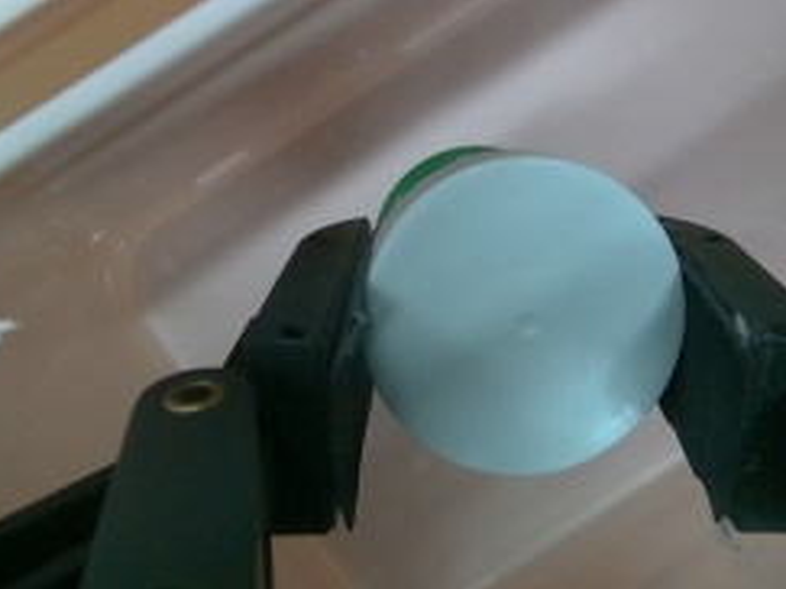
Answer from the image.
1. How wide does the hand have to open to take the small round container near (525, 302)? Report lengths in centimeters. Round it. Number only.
4
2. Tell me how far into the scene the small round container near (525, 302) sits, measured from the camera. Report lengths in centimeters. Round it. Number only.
9
